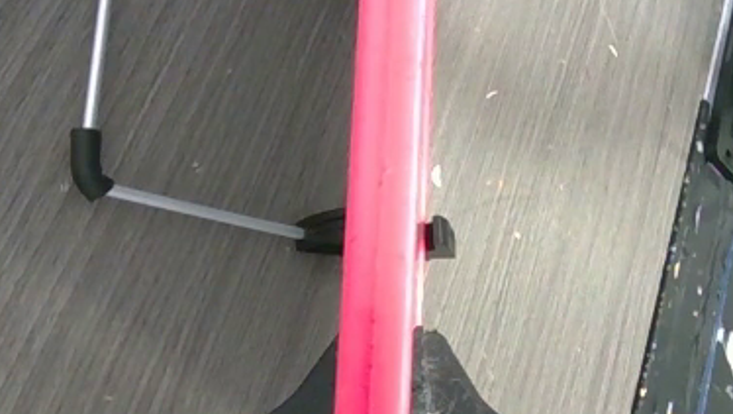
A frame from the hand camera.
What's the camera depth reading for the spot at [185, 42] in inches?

13.8 in

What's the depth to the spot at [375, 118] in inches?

3.2 in

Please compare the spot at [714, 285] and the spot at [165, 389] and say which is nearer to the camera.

The spot at [165, 389]

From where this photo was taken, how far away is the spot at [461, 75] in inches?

17.6 in

